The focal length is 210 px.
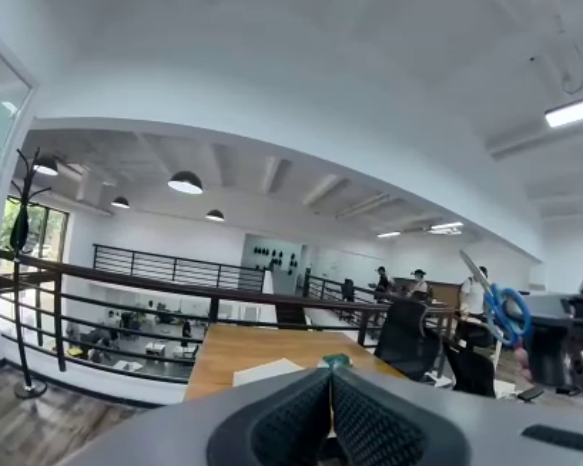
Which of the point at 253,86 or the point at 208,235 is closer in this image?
the point at 253,86

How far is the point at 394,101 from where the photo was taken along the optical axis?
2.24m

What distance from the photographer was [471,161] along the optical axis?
8.226 ft

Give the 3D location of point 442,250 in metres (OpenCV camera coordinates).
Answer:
(4.453, 0.394, 5.366)

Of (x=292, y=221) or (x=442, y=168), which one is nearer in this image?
(x=442, y=168)

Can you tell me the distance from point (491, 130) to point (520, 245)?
2.21 meters

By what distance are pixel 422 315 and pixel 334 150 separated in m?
1.55

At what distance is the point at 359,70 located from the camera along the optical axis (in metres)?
2.15

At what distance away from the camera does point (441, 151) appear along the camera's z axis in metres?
2.34

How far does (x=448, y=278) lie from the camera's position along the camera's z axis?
493.7 cm

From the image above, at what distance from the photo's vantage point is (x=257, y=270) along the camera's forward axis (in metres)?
7.20

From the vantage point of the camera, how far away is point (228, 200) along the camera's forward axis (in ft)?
22.48

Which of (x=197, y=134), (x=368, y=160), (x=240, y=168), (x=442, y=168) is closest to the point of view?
(x=197, y=134)

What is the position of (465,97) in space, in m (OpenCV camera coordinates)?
(2.191, -1.942, 2.108)

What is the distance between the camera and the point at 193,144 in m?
4.80

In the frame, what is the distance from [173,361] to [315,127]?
232.6 cm

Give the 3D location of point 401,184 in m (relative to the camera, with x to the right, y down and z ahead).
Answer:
(1.105, -0.531, 2.021)

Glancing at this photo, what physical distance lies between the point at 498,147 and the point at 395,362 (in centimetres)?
378.1

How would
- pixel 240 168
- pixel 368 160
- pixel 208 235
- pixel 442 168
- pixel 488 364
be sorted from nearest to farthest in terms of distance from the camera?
1. pixel 488 364
2. pixel 368 160
3. pixel 442 168
4. pixel 240 168
5. pixel 208 235

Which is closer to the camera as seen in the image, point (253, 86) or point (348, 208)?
point (253, 86)

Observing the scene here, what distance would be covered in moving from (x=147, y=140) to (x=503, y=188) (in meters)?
7.09

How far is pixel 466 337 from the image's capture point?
971mm

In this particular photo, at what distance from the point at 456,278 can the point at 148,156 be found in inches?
338.79
